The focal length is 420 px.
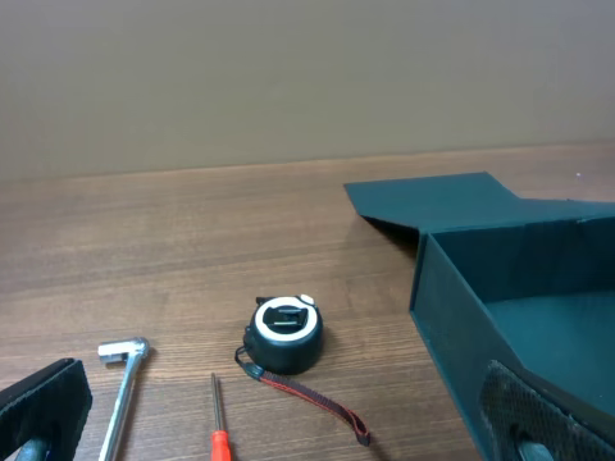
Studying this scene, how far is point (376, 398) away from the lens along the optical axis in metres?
0.281

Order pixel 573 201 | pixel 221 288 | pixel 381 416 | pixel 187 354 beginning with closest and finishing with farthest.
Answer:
pixel 381 416
pixel 187 354
pixel 221 288
pixel 573 201

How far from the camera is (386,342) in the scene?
32.3 centimetres

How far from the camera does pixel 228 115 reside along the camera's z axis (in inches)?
22.56

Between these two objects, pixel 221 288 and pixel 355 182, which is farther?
pixel 355 182

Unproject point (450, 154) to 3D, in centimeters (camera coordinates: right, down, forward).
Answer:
(21.4, -11.5, 63.6)

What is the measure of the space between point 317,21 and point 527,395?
20.90 inches

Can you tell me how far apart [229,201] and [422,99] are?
310 mm

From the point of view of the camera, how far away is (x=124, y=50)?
1.671 feet

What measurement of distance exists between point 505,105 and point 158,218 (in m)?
0.515

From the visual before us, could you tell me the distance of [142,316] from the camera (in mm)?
348

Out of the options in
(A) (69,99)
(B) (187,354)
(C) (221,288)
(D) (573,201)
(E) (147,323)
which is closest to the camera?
(B) (187,354)

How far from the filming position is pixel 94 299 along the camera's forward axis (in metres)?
0.368

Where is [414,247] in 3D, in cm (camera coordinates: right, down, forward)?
(10.9, 1.8, 43.1)

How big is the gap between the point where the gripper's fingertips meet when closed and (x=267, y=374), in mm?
210

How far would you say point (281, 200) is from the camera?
1.712 ft

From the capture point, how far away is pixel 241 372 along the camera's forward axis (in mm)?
300

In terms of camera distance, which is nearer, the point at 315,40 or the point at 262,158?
the point at 315,40

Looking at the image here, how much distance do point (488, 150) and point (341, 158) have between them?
0.747 ft

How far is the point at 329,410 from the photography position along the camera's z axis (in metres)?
0.274

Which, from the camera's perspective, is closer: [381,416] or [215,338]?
[381,416]

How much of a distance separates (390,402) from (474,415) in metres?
0.052

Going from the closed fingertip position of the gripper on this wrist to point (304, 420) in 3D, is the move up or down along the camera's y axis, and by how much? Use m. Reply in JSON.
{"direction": "down", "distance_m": 0.089}

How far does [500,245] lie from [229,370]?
224 mm

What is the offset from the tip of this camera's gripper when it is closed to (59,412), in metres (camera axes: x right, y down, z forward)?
(-0.045, 0.003, -0.013)

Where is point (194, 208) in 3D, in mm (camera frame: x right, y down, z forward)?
(-140, -28, 506)

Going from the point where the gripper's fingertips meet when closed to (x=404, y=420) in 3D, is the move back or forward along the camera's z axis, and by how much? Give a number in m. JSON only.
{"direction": "forward", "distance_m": 0.172}
